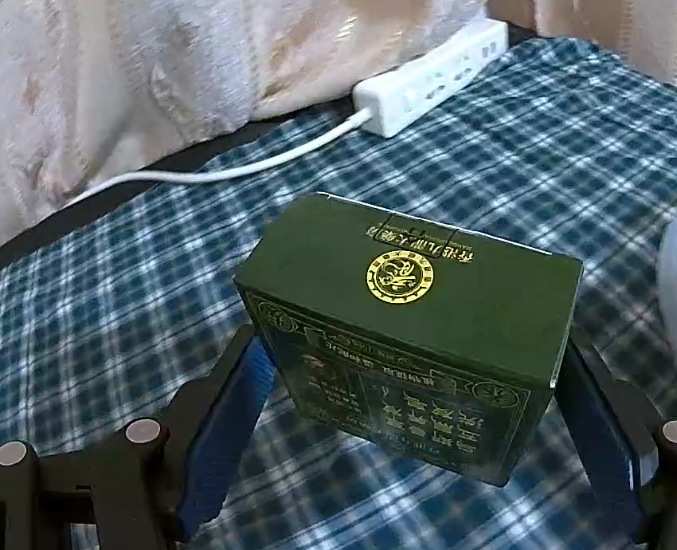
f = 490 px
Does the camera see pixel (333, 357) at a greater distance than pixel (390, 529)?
no

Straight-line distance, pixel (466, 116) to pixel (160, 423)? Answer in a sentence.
From pixel (466, 116) to pixel (160, 423) it is 36.4 cm.

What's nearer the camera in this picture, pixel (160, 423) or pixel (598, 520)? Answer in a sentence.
Pixel (160, 423) and pixel (598, 520) differ in depth, and the closer of them is pixel (160, 423).

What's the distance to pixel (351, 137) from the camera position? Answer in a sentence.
The distance from the camera to pixel (351, 137) is 39.8 cm.

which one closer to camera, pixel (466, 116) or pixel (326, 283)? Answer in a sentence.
Of pixel (466, 116) and pixel (326, 283), the one in front from the camera's view is pixel (326, 283).

